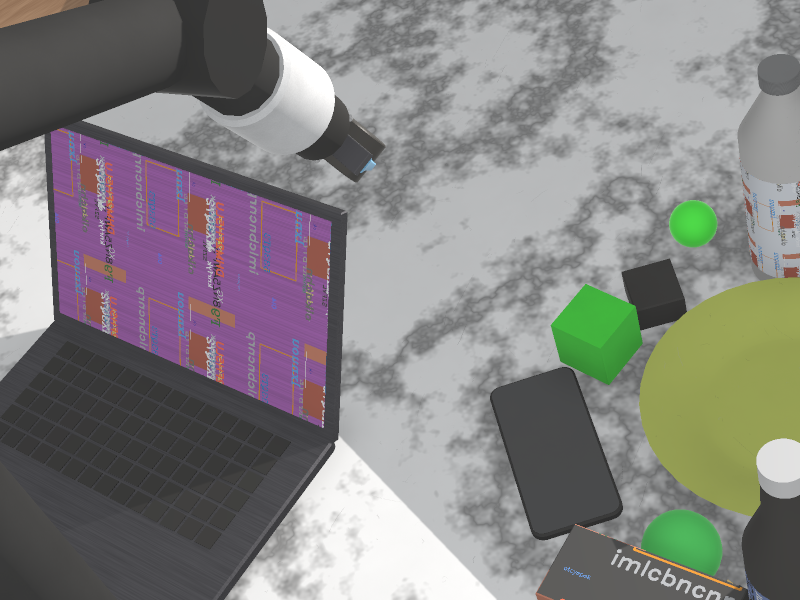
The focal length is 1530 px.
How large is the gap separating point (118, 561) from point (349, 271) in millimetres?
333

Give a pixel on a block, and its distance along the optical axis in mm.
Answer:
(654, 293), 1239 mm

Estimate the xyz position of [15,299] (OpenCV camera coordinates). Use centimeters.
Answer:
(-36.5, 0.0, 145.5)

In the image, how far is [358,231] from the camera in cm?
140.3

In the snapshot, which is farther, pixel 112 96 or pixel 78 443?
pixel 78 443

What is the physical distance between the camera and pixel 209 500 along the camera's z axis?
4.046 feet

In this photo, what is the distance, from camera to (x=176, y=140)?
1547 mm

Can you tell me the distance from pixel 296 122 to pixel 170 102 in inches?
28.17

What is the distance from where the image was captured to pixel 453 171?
4.667 ft

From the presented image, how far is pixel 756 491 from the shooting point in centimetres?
111.9

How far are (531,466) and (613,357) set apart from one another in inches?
4.36

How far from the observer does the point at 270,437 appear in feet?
4.128

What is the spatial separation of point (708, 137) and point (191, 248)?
0.472 m

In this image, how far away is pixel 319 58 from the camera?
5.167 feet

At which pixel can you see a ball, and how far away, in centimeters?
(693, 223), 126.6 centimeters

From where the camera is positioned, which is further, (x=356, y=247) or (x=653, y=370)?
(x=356, y=247)

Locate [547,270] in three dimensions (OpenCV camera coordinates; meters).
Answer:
(0.127, -0.025, 1.318)

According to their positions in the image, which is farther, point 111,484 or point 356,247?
point 356,247

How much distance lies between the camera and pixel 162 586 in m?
1.191
